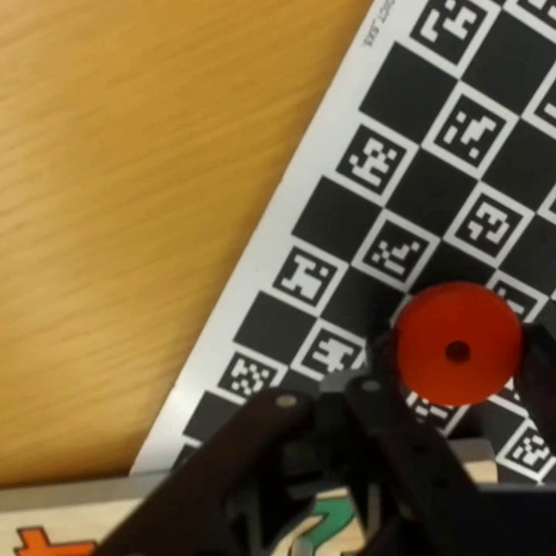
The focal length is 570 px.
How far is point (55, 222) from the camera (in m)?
0.163
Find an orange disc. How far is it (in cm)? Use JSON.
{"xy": [460, 334], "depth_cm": 15.6}
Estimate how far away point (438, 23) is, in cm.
14.5
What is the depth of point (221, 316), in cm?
17.3
